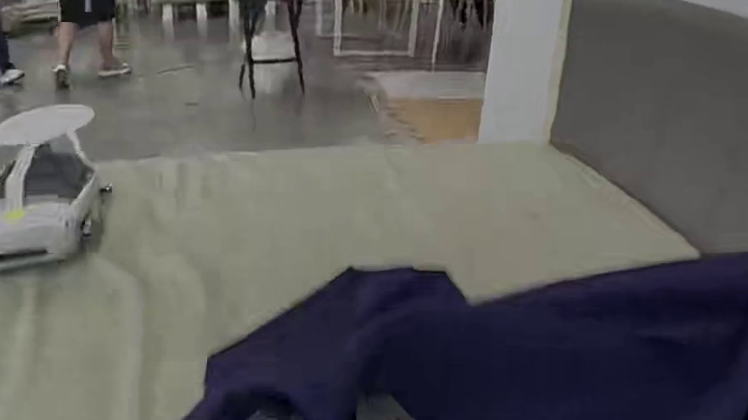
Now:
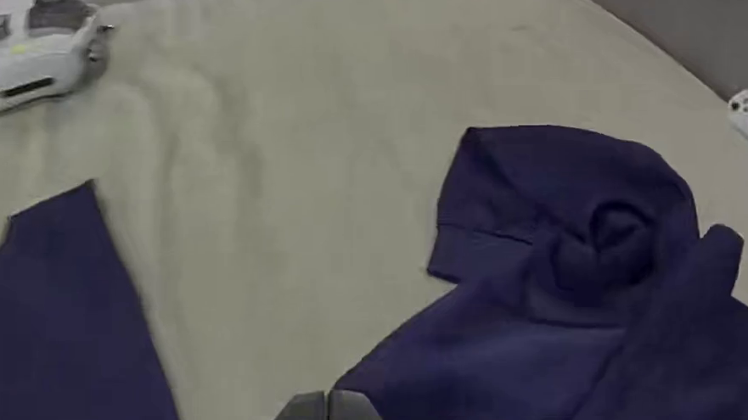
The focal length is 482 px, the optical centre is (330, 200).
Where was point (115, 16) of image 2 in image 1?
[114, 176]
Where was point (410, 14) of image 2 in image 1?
[409, 198]
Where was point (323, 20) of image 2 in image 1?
[321, 204]
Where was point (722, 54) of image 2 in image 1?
[727, 224]
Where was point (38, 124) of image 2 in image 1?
[30, 294]
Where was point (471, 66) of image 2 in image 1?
[466, 264]
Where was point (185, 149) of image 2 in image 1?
[170, 354]
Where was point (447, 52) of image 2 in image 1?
[442, 246]
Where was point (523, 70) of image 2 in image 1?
[519, 266]
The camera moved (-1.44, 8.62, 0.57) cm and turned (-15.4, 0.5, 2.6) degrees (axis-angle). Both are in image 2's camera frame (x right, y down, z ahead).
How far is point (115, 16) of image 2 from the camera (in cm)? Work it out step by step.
Match in image 1: (114, 176)
Lens distortion: too large to triangulate
Depth by eye ≈ 75.8 cm
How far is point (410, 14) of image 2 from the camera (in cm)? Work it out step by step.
Match in image 1: (409, 198)
Lens distortion: too large to triangulate
Depth by eye ≈ 72.0 cm
